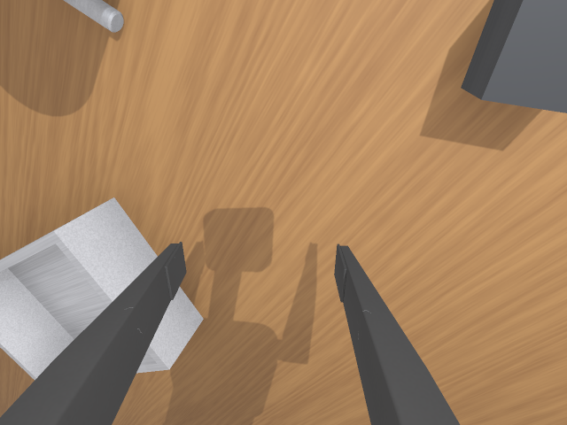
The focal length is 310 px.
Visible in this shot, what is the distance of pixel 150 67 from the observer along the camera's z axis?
163 mm

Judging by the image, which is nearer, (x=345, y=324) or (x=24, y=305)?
(x=345, y=324)

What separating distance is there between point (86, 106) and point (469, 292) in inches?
9.78

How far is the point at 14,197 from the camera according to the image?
0.815ft

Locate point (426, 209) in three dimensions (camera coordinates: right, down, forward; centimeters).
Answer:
(7.2, -0.2, 15.6)

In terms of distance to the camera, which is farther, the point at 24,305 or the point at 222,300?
the point at 24,305

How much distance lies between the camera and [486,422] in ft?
0.70

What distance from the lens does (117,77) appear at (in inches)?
6.76

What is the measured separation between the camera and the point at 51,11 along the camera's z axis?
16.5cm

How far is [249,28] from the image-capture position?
14.1cm

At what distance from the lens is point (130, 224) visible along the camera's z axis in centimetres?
22.0

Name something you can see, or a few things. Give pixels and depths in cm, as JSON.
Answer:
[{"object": "cube", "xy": [522, 56], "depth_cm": 9.2}, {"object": "tray", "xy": [66, 299], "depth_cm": 29.3}]

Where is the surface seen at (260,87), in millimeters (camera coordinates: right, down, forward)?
(-12, -62, 151)

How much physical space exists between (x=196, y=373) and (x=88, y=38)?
0.915 feet

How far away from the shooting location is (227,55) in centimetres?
14.9

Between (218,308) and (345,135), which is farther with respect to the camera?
(218,308)

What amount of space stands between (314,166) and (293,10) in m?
0.07

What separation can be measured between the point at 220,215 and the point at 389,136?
110 millimetres
